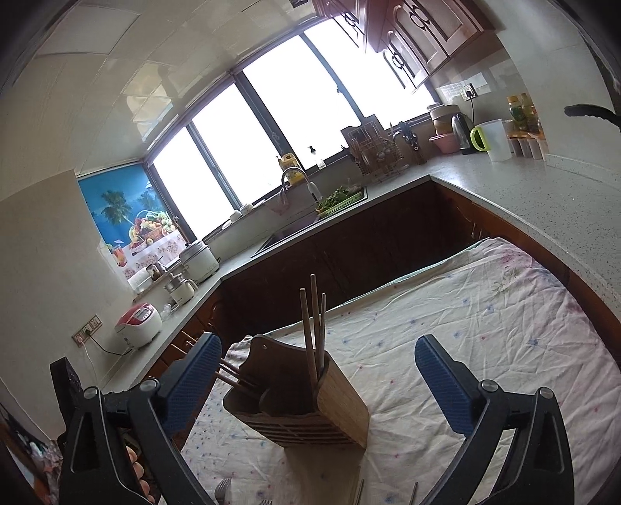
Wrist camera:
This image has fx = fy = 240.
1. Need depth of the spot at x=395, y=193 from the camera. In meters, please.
~1.099 m
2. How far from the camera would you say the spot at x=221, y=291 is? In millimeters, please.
~1509 mm
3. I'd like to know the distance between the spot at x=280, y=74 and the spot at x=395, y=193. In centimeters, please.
~146.2 cm
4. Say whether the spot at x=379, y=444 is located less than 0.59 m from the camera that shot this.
yes
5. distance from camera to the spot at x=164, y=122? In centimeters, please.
~167.1 cm
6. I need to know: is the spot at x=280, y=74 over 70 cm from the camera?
yes
